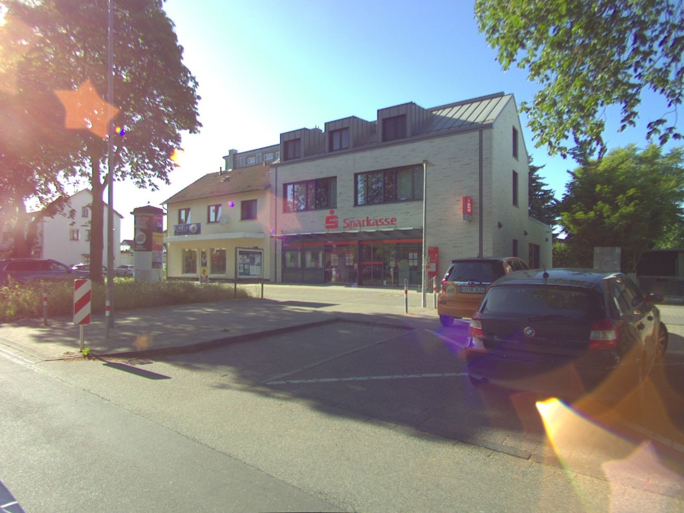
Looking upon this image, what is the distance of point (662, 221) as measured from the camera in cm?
1729

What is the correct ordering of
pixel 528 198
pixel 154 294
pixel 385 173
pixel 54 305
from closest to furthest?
pixel 54 305 → pixel 154 294 → pixel 385 173 → pixel 528 198

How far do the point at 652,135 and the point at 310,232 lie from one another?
1941 cm

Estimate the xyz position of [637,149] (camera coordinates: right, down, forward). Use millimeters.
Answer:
(17522, -6200, 26701)

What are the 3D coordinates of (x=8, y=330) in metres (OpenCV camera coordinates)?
(-8.07, 1.75, 9.78)

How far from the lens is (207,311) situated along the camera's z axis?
44.0ft

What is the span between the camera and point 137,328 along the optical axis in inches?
394

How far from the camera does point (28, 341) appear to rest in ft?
27.2

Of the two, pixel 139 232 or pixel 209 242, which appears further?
pixel 209 242

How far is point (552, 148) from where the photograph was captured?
10.4m

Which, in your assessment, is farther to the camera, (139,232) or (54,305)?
(139,232)

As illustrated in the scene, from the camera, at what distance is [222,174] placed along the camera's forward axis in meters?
35.7

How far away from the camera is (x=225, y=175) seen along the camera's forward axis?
34.9 metres

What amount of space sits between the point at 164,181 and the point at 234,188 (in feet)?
44.3

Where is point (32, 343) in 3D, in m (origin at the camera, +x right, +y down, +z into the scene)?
(-6.17, 1.69, 8.12)

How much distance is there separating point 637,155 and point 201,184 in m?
30.6

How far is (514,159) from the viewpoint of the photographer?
78.1 feet

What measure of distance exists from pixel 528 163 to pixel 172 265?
26141 millimetres

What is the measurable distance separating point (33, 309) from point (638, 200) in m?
21.0

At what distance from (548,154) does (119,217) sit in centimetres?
5520

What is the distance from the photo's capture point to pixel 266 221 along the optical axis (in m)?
27.5

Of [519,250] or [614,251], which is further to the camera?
[519,250]

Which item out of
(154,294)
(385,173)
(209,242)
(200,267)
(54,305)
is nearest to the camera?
(54,305)
